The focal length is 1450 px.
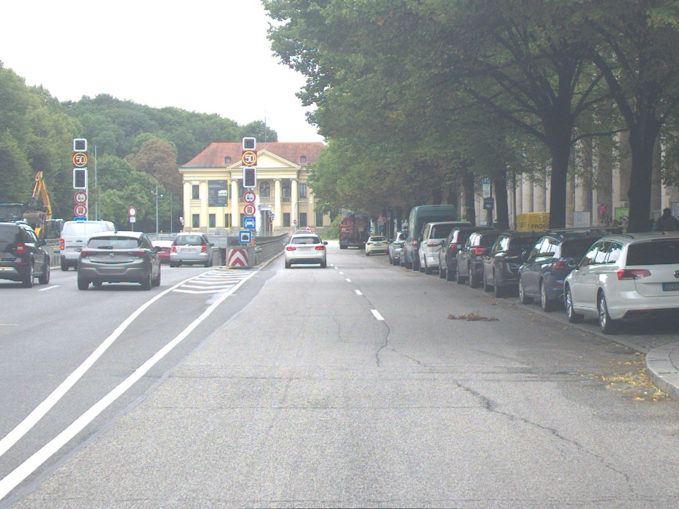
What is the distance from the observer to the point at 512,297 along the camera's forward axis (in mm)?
31198

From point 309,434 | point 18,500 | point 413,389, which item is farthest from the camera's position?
point 413,389

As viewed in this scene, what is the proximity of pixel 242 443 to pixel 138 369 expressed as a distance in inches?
216

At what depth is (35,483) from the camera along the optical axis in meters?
8.61

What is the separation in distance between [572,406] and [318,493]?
4846 mm

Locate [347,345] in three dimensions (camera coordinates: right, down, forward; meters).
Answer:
(0.10, 1.18, 18.98)

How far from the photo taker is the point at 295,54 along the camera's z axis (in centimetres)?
4012

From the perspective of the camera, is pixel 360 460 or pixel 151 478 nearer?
pixel 151 478

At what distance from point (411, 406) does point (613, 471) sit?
3599 millimetres

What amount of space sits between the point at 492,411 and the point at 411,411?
0.68 m

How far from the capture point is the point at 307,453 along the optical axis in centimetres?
985

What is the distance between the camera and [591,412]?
12.1 metres

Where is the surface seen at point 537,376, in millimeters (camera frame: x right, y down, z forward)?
(2093, 1274, 15324)

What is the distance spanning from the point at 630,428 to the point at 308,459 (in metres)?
2.91

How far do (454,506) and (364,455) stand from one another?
1.84 metres

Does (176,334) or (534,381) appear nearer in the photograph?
(534,381)

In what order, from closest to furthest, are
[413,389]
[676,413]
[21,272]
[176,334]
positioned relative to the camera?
[676,413], [413,389], [176,334], [21,272]

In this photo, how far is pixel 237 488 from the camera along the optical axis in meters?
8.57

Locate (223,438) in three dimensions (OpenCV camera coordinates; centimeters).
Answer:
(-83, 131, 1047)

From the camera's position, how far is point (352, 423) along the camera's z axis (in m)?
11.4

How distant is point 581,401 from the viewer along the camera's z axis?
511 inches

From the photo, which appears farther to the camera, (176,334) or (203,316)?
(203,316)

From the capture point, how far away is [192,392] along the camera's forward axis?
1322cm
